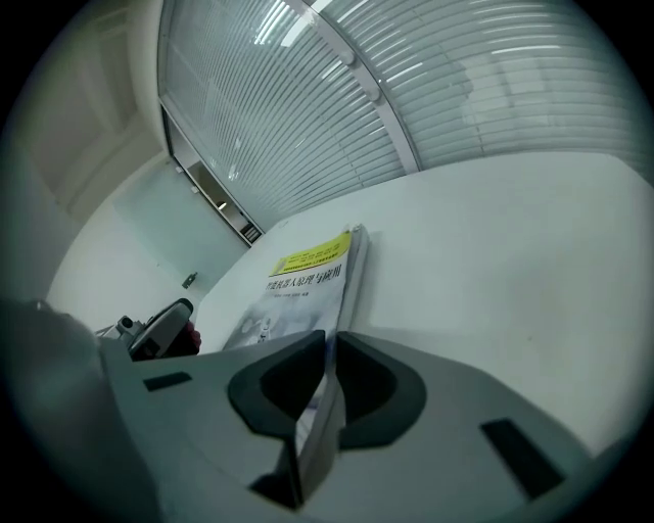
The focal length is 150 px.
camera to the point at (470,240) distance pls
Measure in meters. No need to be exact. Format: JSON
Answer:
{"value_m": 0.12}
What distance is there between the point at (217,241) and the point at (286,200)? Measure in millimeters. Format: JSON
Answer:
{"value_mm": 1377}
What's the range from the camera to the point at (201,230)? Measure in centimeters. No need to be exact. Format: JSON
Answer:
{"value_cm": 141}
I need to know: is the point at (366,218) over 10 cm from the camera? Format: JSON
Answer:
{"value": true}
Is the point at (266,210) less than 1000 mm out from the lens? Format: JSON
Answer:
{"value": true}
